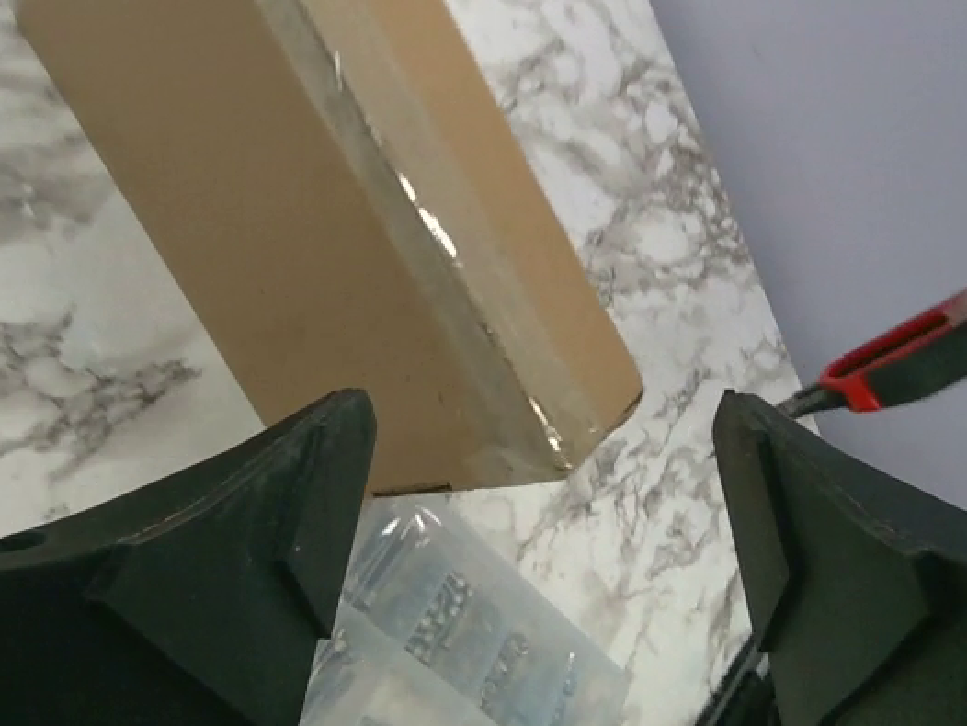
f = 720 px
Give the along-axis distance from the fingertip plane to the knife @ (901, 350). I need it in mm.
56 mm
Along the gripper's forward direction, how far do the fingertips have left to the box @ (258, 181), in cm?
12.5 cm
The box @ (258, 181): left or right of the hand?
Left
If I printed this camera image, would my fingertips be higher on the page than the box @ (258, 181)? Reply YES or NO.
NO
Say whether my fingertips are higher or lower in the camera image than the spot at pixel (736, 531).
Higher
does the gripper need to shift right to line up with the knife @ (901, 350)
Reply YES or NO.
YES
